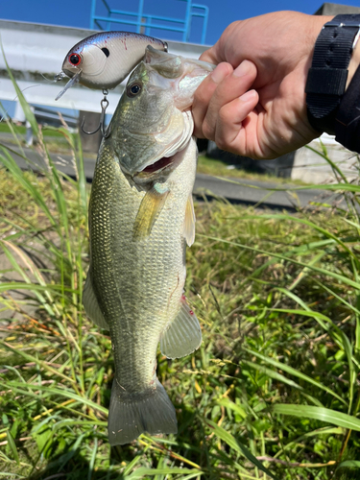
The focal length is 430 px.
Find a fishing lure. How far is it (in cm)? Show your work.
Pixel: (106, 59)
Edges: (55, 79), (164, 41)
Apparent size = sqrt((164 - 55)^2 + (79 - 41)^2) = 115 px
Actual size ≈ 7.0 cm
Depth = focal length * actual size / apparent size = 430 * 7.0 / 115 = 26.2 cm
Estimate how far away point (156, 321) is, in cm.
28.8
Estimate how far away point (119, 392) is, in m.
0.29
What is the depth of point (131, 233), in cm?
27.2
